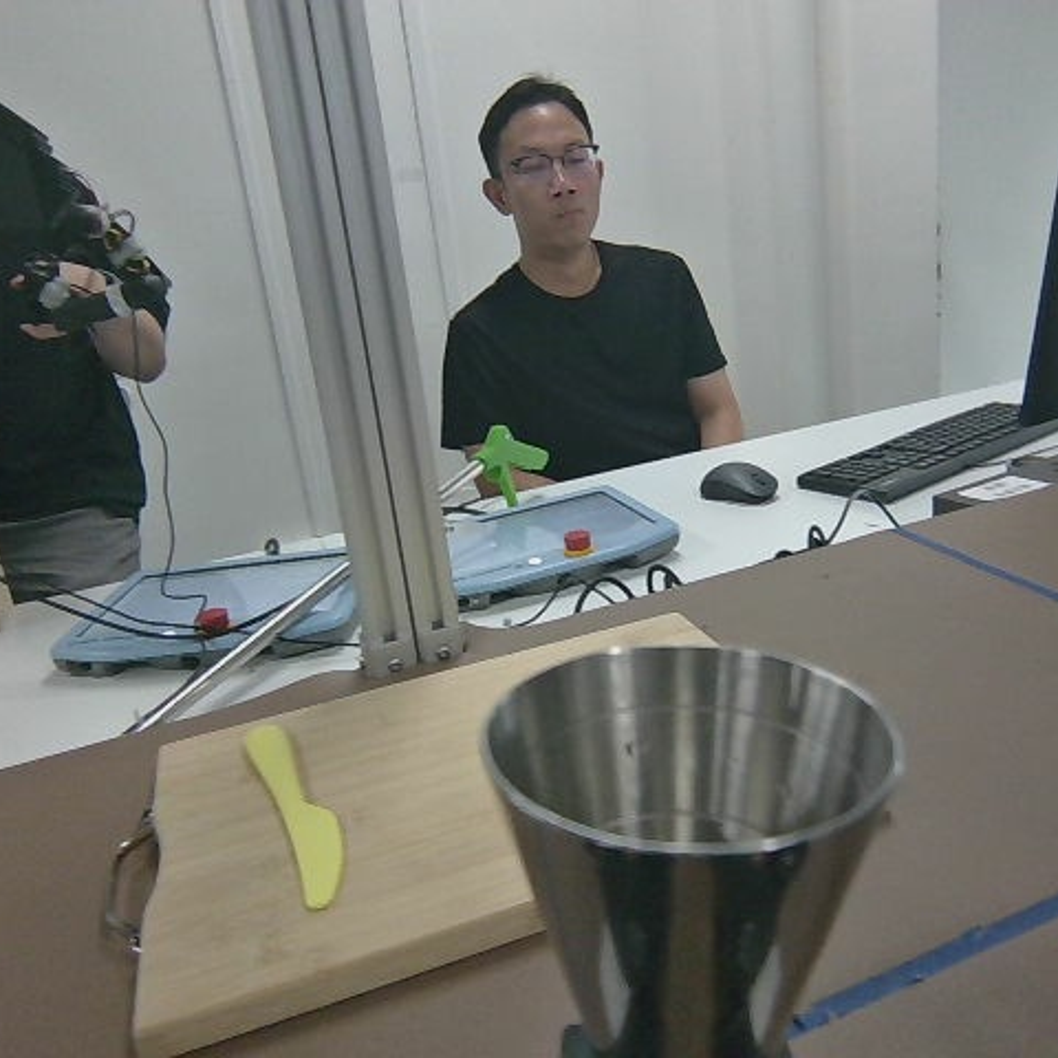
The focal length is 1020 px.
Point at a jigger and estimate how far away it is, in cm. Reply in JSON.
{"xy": [695, 792], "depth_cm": 14.4}
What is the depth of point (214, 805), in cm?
52.0
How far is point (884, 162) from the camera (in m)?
2.391
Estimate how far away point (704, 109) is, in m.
2.742
